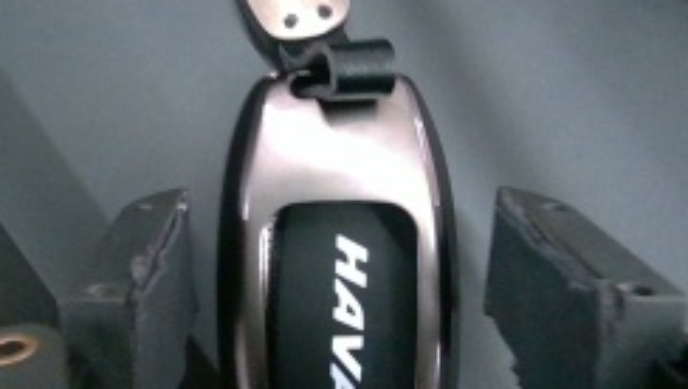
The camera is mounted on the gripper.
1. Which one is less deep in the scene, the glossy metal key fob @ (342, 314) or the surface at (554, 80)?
glossy metal key fob @ (342, 314)
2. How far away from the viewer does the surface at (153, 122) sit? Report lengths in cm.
11.9
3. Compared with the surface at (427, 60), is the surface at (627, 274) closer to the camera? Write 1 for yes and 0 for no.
1
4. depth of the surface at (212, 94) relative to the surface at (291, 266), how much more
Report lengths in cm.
3.2
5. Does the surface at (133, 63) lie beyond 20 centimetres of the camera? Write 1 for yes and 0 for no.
0
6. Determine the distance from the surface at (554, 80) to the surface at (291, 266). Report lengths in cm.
7.2
